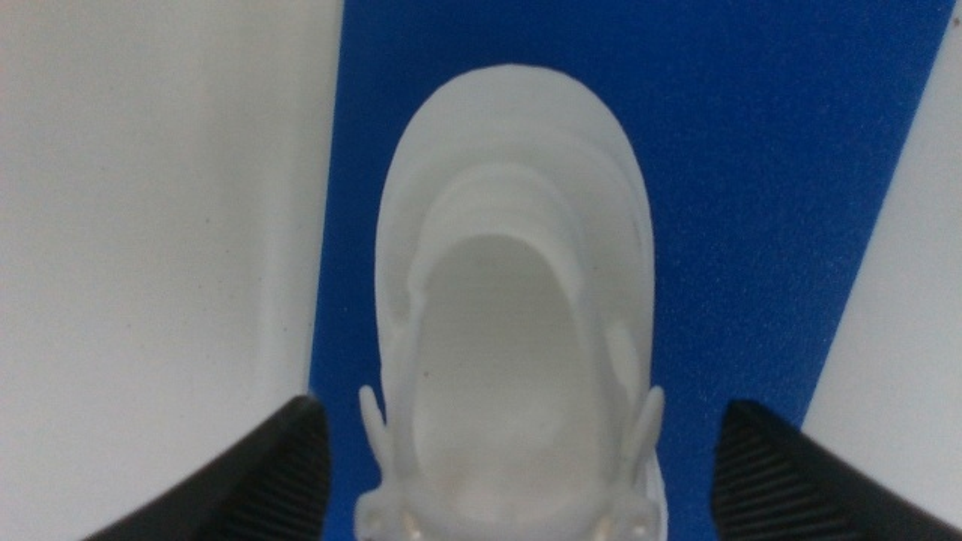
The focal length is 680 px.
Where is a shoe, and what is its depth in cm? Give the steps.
Location: (511, 301)
Edges: (376, 302), (653, 302)
Apparent span = 653 - 376 = 277 px
Actual span ≈ 5.4 cm
Distance from the camera = focal length × actual span / apparent span = 680 × 5.4 / 277 = 13.3 cm
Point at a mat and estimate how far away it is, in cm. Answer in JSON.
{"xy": [752, 179], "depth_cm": 12.4}
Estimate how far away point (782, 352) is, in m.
0.131
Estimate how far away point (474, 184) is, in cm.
12.7
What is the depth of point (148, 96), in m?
0.135
